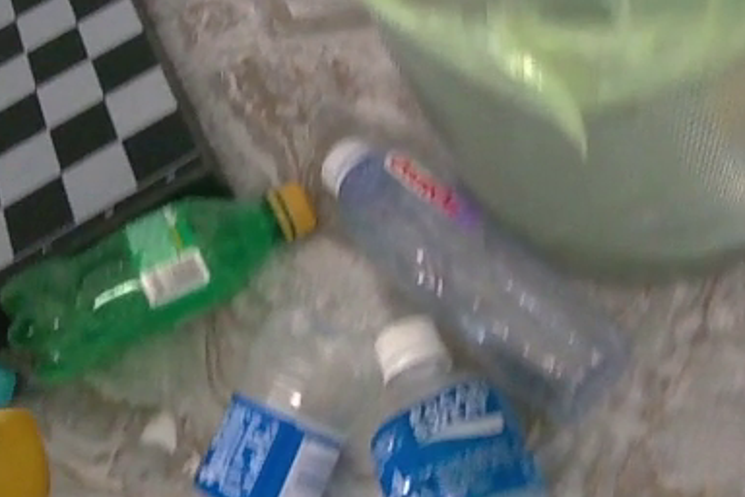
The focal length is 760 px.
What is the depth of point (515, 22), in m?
0.194
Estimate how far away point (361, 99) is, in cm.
48.0
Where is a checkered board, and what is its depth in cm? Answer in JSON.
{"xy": [45, 125], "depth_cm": 47.3}
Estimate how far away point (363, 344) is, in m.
0.381
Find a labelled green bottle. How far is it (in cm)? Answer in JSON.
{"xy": [183, 261], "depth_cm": 38.1}
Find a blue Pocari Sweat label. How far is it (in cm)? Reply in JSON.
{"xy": [264, 466], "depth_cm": 31.4}
